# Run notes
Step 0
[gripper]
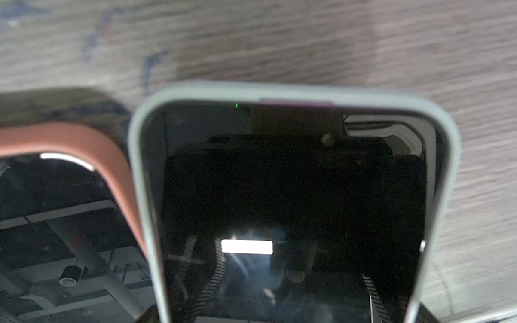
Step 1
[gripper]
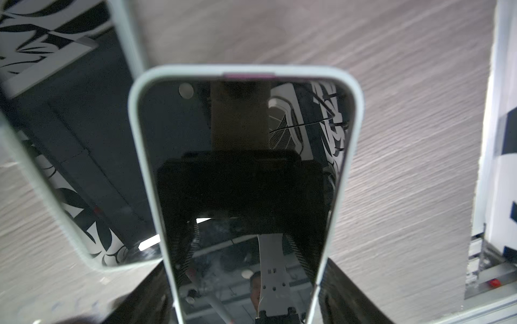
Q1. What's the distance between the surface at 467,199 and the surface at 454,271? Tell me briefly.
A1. ~8.1 cm

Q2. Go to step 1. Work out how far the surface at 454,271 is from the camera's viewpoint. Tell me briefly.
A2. About 17.3 cm.

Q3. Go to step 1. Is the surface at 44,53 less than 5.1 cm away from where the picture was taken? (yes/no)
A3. no

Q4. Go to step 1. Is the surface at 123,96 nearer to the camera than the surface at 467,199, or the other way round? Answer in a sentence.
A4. That would be the surface at 123,96.

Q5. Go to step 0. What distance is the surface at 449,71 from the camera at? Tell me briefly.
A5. About 8.1 cm from the camera.

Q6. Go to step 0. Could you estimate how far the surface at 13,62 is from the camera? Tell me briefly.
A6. 7.5 cm or so.

